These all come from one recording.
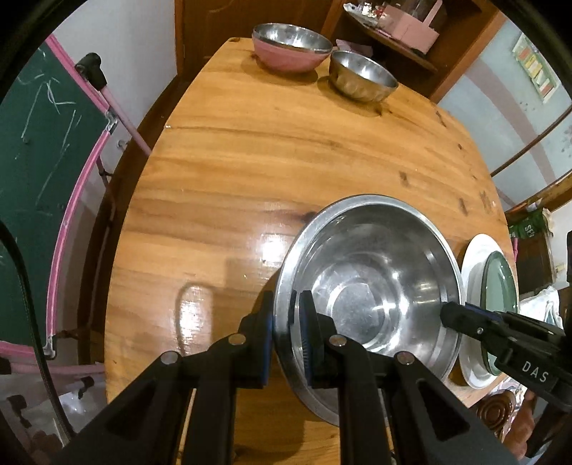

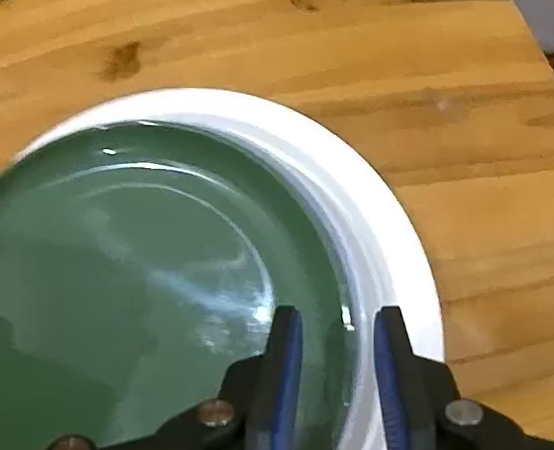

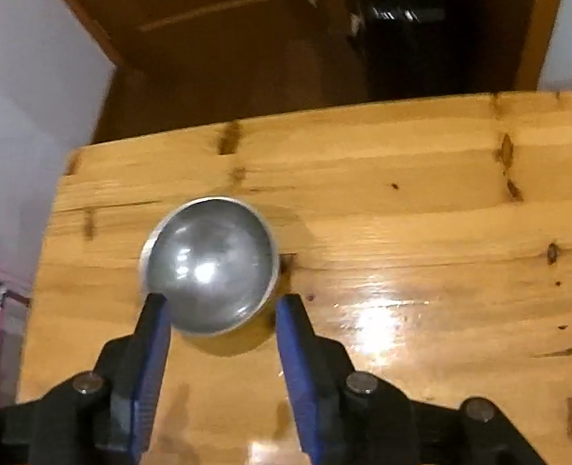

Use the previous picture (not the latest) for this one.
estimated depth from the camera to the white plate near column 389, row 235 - 170 mm
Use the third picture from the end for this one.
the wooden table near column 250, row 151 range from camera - 203 mm
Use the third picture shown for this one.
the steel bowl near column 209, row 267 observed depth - 328 mm
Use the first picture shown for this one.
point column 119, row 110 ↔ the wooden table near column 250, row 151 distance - 413 mm
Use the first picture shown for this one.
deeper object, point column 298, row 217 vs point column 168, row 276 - point column 298, row 217
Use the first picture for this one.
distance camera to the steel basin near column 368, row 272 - 167 mm
